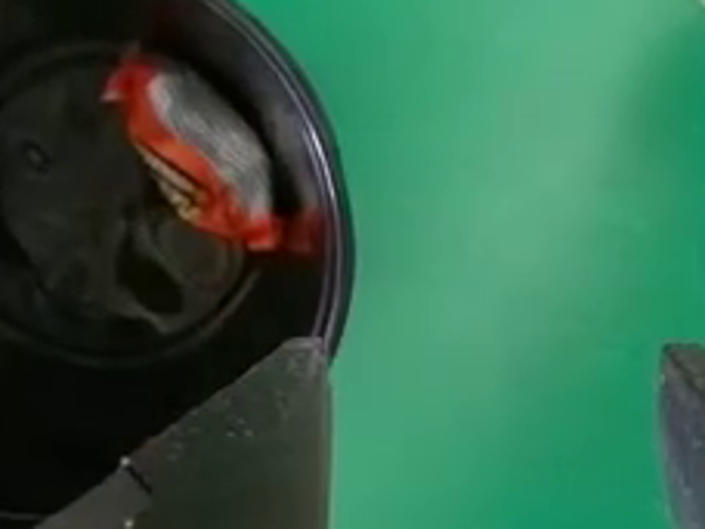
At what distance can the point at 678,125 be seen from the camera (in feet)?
1.183

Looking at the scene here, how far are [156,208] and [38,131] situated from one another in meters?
0.046

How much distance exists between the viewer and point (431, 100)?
35.3cm

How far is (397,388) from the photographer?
36.7 centimetres

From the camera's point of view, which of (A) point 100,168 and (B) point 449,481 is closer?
(A) point 100,168

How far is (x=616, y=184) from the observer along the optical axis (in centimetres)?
36.2

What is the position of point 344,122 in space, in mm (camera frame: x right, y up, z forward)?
(-2, 50, 352)

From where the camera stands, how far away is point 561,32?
35.3cm

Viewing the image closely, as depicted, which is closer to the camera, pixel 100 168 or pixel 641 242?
pixel 100 168

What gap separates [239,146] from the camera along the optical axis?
326mm

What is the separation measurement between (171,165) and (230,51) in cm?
6.9

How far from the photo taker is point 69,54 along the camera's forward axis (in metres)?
0.328

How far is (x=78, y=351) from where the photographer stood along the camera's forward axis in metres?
0.352

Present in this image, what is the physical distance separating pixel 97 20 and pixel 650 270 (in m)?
0.213

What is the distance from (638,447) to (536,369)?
51mm

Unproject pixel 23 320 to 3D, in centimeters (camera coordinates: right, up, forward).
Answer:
(-11.2, -1.9, 34.9)

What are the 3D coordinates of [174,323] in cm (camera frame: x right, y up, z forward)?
(-6.1, -2.0, 35.1)

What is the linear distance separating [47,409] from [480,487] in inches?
6.18

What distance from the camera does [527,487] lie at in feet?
1.234

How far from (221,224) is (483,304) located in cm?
10.1
